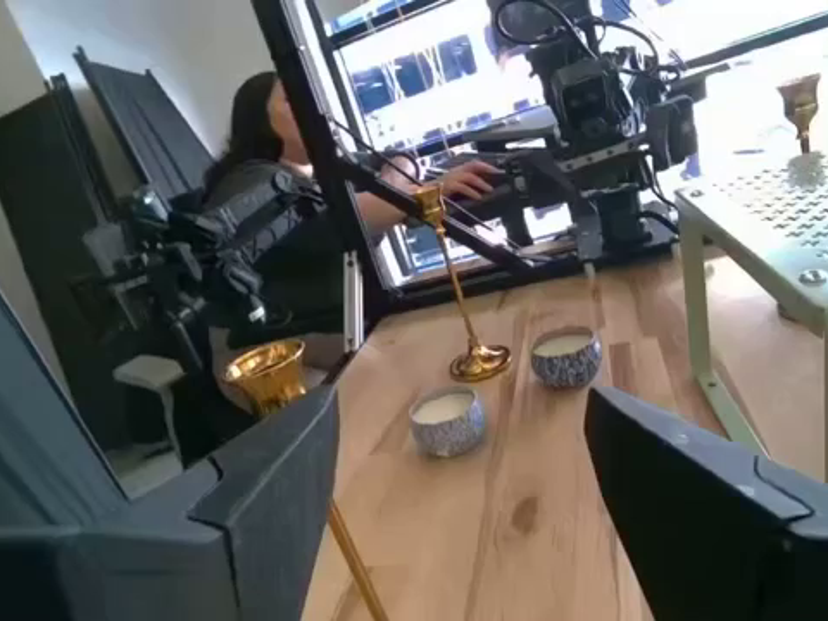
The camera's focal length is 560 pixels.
**Question:** Tell me how far the end effector's fingertips are from the low round cup at pixel (564, 368). Tell me briefly.
**Answer:** About 0.383 m from the low round cup at pixel (564, 368).

